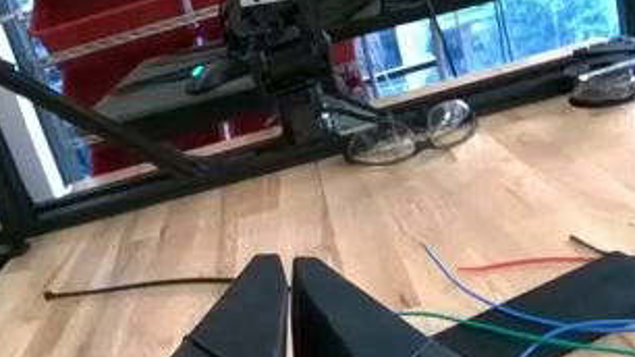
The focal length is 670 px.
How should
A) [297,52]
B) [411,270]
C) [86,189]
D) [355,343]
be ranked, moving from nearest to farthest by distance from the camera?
[355,343]
[411,270]
[297,52]
[86,189]

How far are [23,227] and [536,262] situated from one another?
0.573 meters

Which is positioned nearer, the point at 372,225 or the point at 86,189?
the point at 372,225

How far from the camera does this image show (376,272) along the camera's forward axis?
1.658ft

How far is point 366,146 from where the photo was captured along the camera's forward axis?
747 mm

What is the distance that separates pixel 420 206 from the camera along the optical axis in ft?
1.938

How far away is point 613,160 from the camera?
0.581m

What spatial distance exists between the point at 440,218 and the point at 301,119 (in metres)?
0.254

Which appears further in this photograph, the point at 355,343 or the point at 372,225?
the point at 372,225

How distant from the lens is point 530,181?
0.587 m

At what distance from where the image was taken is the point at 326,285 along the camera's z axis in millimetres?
93

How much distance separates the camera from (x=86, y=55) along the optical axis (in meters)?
2.423

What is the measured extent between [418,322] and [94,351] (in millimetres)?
240

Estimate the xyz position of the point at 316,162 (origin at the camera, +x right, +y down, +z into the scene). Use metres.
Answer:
(-0.003, -0.018, 0.760)

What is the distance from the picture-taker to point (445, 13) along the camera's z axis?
1.100 meters

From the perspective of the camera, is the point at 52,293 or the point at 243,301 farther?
the point at 52,293

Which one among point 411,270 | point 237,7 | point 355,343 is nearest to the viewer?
point 355,343

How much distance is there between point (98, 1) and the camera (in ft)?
8.103

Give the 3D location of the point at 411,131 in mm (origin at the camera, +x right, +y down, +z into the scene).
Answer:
(98, -50, 743)

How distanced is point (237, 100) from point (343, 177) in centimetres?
46.8

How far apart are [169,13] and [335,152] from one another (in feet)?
6.023

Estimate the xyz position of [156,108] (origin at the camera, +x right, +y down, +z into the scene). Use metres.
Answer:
(-0.271, -0.117, 1.110)

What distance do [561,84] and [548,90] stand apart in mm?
14
